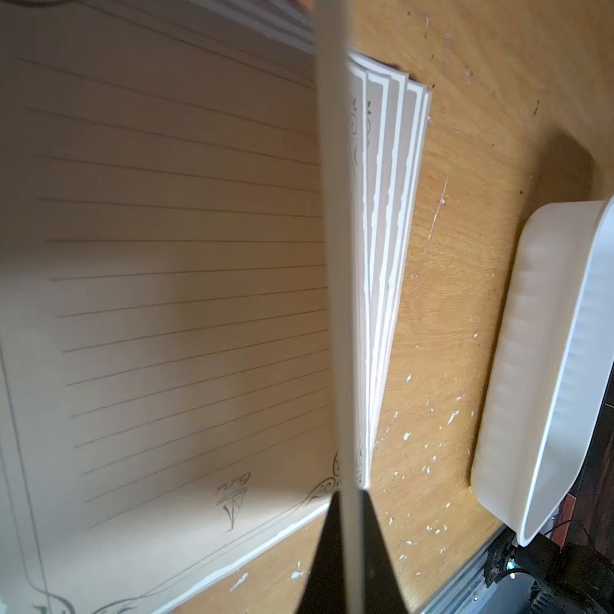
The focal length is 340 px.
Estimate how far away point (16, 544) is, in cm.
12.2
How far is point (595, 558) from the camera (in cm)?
51.0
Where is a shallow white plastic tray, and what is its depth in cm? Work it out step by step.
Position in the image: (582, 241)
Edge pixels: (506, 524), (594, 201)
Apparent size = √((594 - 506)² + (524 - 201)²) = 335 px
Real size ≈ 30.2 cm
Depth = focal length · real size / apparent size = 340 · 30.2 / 335 = 30.7 cm
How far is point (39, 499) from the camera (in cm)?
12.4
